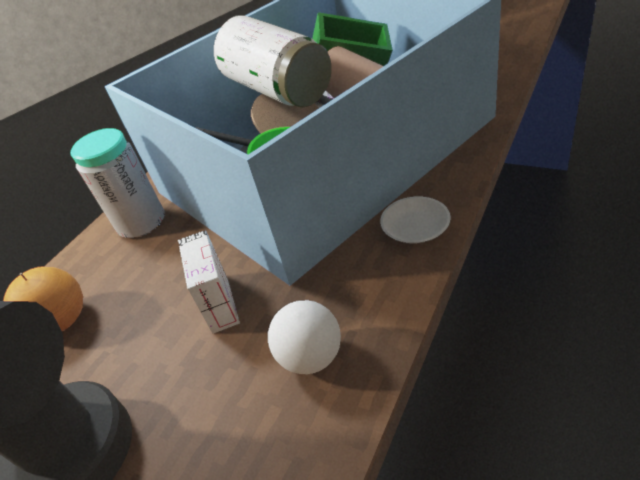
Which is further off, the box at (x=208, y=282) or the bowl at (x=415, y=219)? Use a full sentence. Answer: When the box at (x=208, y=282) and the bowl at (x=415, y=219) are compared by camera distance, the farther is the bowl.
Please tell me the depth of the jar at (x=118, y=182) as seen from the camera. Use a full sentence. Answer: Measured from the camera, the jar at (x=118, y=182) is 0.623 meters away.
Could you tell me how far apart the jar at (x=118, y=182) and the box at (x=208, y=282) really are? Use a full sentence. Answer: Going straight from the jar at (x=118, y=182) to the box at (x=208, y=282) covers 0.218 meters.
